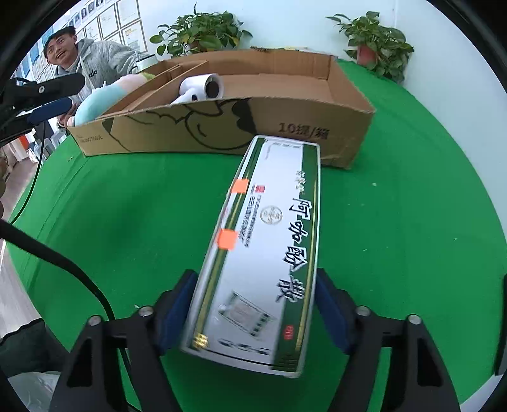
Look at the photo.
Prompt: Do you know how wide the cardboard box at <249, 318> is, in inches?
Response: 2.5 in wide.

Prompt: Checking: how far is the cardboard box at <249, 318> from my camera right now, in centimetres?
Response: 8.8 cm or so.

